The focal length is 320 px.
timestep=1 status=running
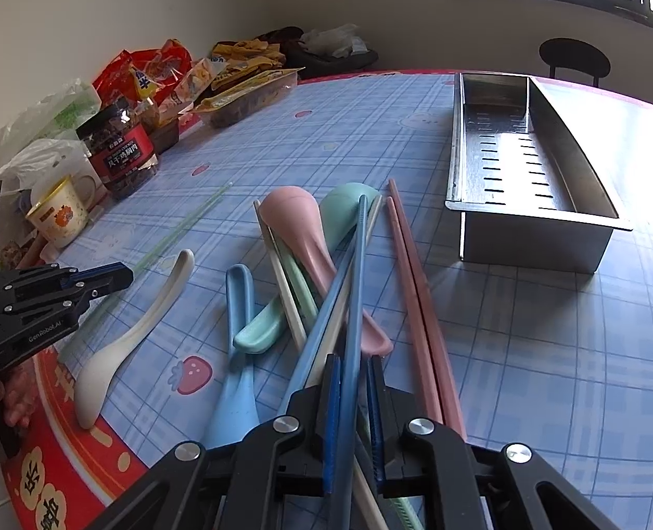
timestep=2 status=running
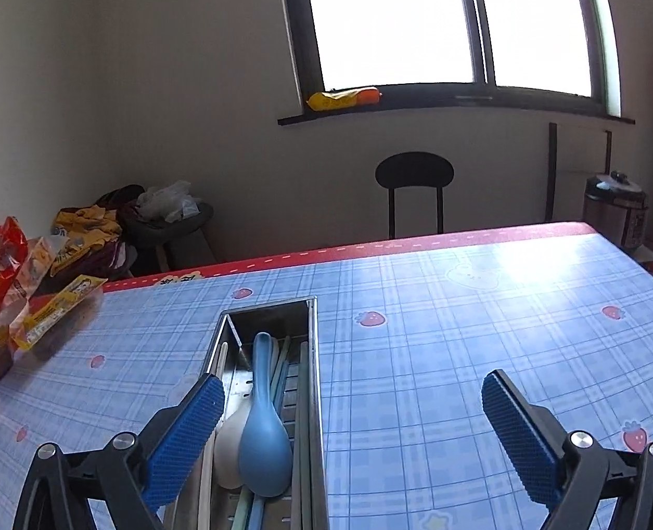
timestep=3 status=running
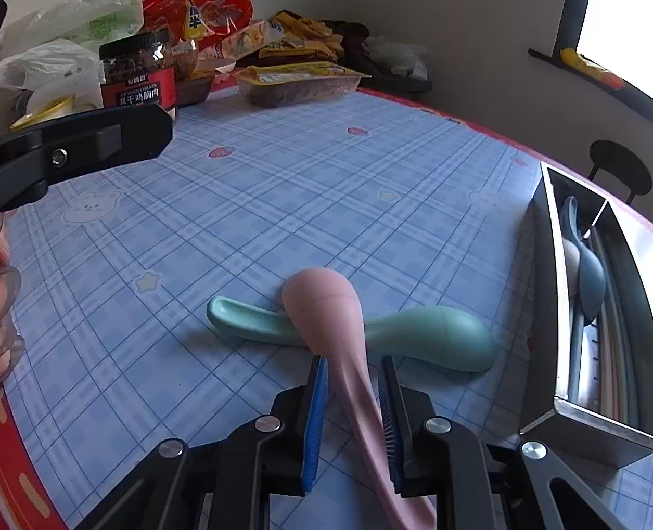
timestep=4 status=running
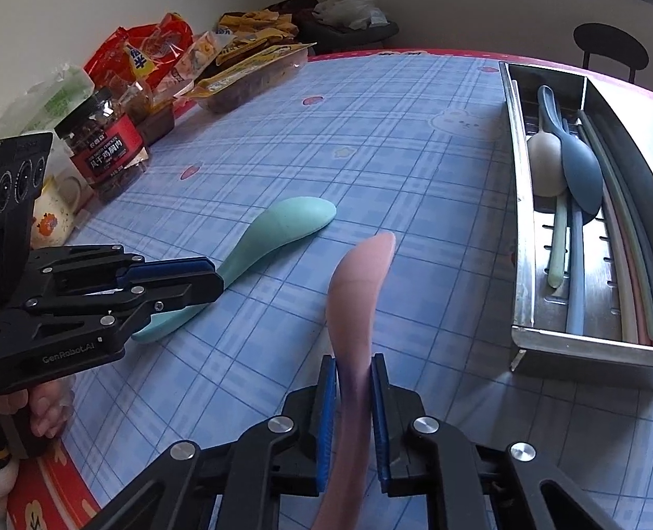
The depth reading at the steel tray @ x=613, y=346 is 6.7 cm.
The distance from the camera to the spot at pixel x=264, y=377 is 14.2 cm.
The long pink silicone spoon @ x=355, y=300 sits 12.0 cm from the camera.
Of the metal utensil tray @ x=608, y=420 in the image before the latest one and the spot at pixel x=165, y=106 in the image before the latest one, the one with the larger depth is the spot at pixel x=165, y=106 in the image before the latest one.
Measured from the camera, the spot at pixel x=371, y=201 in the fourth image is 19.8 cm away.
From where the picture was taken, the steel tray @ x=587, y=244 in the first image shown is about 12.0 cm away.
